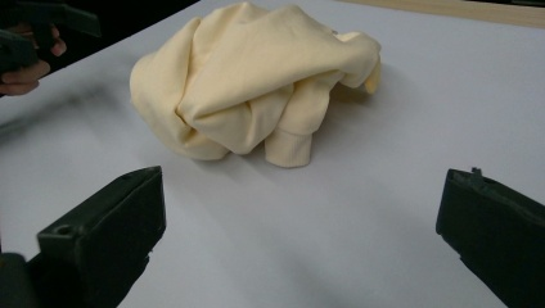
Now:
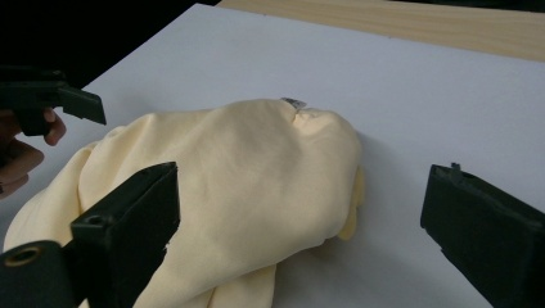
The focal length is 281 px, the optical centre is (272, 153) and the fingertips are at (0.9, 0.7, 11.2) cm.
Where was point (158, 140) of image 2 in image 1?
[251, 16]
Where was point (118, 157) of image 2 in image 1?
[222, 26]
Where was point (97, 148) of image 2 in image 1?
[205, 19]
